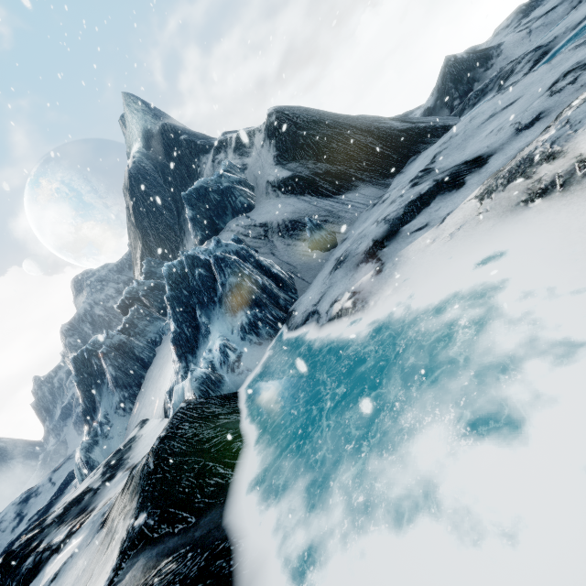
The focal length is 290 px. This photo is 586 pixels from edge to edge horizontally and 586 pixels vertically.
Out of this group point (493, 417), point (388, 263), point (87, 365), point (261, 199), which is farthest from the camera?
point (87, 365)

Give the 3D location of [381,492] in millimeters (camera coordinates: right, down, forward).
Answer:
(1036, 2335, 3436)

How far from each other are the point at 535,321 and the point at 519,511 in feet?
7.00

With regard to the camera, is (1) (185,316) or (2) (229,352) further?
(1) (185,316)

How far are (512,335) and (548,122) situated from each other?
706 cm

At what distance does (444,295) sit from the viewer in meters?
5.31

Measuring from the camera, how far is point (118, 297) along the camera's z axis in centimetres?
6525

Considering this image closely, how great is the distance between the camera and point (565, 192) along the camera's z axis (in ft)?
15.1

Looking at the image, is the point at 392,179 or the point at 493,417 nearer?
the point at 493,417

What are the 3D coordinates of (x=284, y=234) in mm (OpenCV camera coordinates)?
(-520, -3476, 17516)

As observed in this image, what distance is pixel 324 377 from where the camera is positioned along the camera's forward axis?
6660 millimetres

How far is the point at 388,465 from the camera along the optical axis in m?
3.64

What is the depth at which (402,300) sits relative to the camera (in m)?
6.22

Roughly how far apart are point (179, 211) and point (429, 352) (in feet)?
116

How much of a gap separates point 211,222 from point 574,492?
72.2ft

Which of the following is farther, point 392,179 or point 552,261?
point 392,179

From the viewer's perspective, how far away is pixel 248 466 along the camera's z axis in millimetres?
5730

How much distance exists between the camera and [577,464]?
2332 mm

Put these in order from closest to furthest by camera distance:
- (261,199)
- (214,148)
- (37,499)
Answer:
(261,199)
(214,148)
(37,499)

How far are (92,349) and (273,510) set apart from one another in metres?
25.1

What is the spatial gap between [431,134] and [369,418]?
20743 millimetres

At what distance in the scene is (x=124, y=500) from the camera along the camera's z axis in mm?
6824

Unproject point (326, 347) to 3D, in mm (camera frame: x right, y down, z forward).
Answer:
(873, 1423, 7652)
